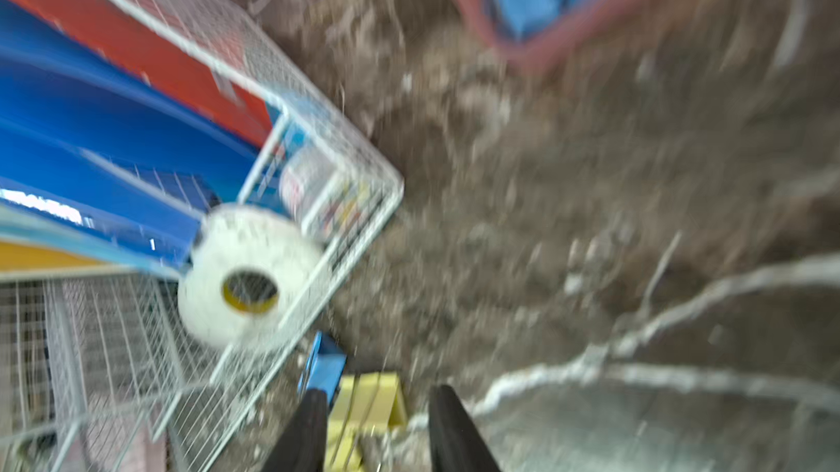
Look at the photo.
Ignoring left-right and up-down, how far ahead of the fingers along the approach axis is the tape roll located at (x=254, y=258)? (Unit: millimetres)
140 millimetres.

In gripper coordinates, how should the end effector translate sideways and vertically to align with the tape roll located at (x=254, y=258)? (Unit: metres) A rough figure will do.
Left: 0.08 metres and down: 0.05 metres.

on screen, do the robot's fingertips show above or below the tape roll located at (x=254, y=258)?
Below.

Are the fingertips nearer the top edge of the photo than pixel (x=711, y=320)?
No.

